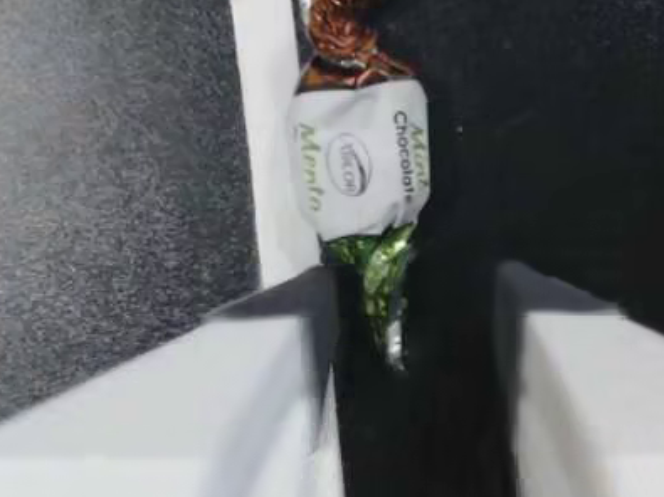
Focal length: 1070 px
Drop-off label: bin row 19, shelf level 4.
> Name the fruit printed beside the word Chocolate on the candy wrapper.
It's not a fruit; it says Mint.
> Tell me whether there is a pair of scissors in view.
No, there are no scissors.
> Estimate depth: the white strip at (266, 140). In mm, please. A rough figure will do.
Around 157 mm.
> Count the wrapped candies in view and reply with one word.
One
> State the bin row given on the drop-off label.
The bin row is 19.
